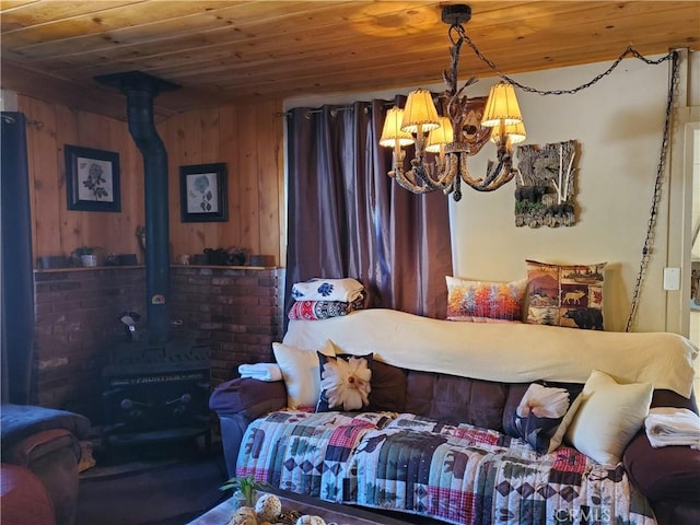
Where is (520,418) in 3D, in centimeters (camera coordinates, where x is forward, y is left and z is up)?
(259, -81, -75)

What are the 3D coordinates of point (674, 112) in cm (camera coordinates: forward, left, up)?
(283, -170, 79)

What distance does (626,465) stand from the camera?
216 cm

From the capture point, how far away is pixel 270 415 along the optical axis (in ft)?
9.23

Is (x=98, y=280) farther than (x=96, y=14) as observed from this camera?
Yes

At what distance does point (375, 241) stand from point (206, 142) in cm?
163

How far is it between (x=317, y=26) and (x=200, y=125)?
6.62 ft

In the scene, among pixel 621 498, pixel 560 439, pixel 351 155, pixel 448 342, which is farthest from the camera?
pixel 351 155

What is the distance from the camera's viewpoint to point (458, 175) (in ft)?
7.95

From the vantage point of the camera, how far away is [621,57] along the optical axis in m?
2.70

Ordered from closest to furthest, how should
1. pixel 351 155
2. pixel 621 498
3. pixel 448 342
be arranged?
pixel 621 498
pixel 448 342
pixel 351 155

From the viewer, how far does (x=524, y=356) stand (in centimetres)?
281

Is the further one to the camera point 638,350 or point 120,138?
point 120,138

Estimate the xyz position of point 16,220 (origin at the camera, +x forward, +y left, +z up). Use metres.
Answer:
(3.09, 1.90, 0.24)

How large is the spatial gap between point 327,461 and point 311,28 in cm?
198

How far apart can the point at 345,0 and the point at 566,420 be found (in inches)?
80.9

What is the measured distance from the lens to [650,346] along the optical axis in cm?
266

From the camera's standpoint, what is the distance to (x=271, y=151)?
3912 millimetres

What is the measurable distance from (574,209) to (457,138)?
1.07 metres

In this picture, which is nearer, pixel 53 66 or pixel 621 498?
pixel 621 498

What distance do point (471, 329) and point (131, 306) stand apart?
260 cm

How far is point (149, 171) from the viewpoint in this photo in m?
3.51

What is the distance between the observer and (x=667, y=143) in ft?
9.34
